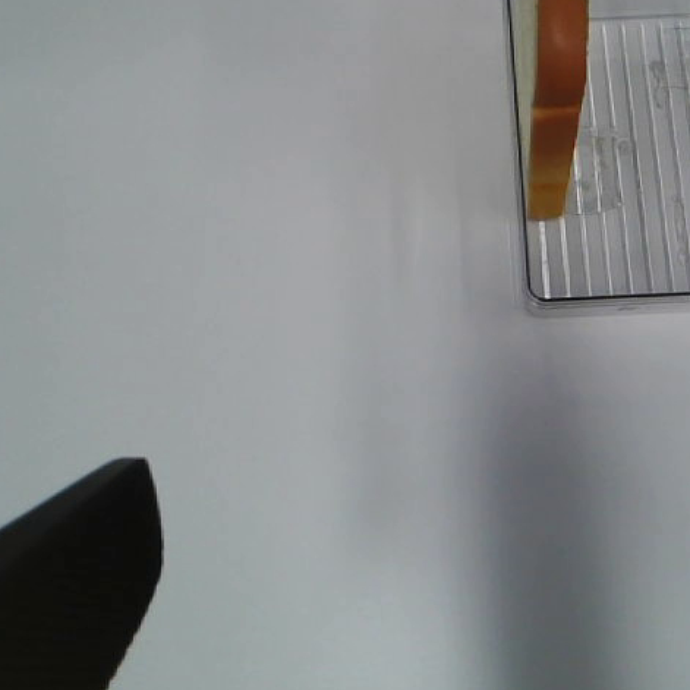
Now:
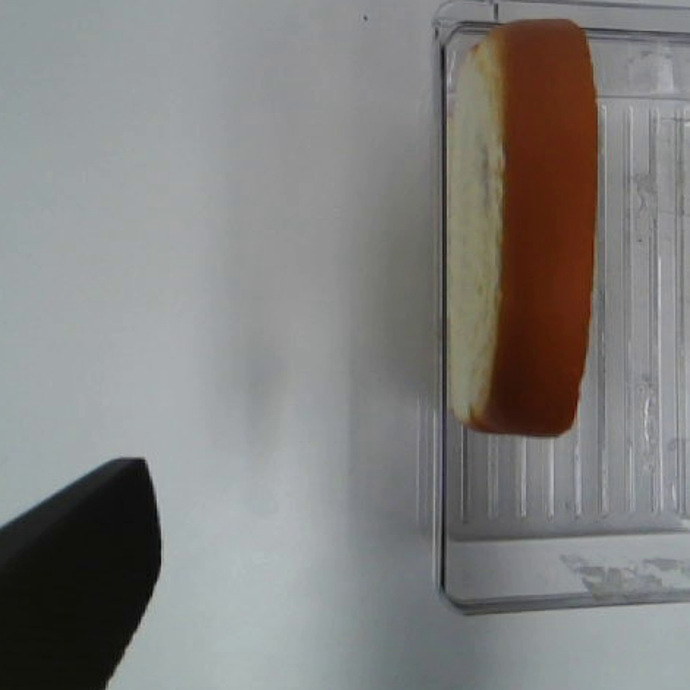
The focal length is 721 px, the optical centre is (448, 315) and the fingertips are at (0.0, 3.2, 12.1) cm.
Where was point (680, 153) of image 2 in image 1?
[681, 49]
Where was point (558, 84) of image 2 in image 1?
out of view
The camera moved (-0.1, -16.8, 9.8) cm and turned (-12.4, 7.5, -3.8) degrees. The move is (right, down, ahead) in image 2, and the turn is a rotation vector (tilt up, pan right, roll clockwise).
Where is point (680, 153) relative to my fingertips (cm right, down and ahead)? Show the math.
Same point in image 1: (681, 49)
Lens distortion: small
With the camera's turn undone = (681, 49) rotated by (12.4, -7.5, 3.8) degrees = (623, -118)
Disparity in y = -118 − 153 = -271 px
Pixels from centre = -118 − 315 = -433 px
Depth = (focal length × move down − pixels from centre × move ahead) / disparity = (721 × (-16.8) − (-433) × 9.8) / (-271) = (-12112.8 − (-4243.4)) / (-271) = -7869.4 / (-271) = 29.0 cm
Right of the camera = (x − centre x) × depth / focal length = (680 − 448) × 29.0 / 721 = 9.3 cm
Down from the camera = (y − centre y) × depth / focal length = (153 − 315) × 29.0 / 721 = -6.5 cm
From the fingertips = (right, down, depth) − fingertips = (9.3, -6.5, 29.0) − (0.0, 3.2, 12.1) = (9.3, -9.7, 16.9) cm
Would closing now pinch that exact spot? no
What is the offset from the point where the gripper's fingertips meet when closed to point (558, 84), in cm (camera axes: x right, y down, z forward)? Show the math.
Same point in image 1: out of view, so can't triangulate
Depth by eye ≈ 15.0 cm
Right of the camera = (x − centre x) × depth / focal length = (558 − 448) × 15.0 / 721 = 2.3 cm
Down from the camera = (y − centre y) × depth / focal length = (84 − 315) × 15.0 / 721 = -4.8 cm
From the fingertips = (right, down, depth) − fingertips = (2.3, -4.8, 15.0) − (0.0, 3.2, 12.1) = (2.3, -8.0, 2.9) cm
Would closing now pinch that exact spot? no
